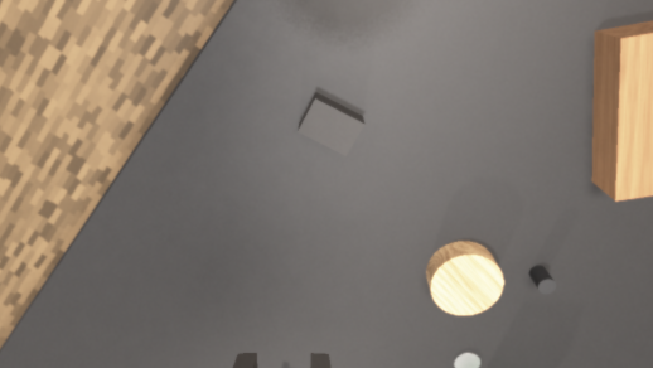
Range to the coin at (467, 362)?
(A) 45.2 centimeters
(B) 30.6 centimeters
(A) 45.2 centimeters
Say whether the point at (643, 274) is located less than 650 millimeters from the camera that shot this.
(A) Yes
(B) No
(A) Yes
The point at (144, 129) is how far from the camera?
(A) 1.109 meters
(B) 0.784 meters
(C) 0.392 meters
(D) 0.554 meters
(A) 1.109 meters
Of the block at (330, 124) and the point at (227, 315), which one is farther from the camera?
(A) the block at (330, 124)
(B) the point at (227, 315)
(B) the point at (227, 315)
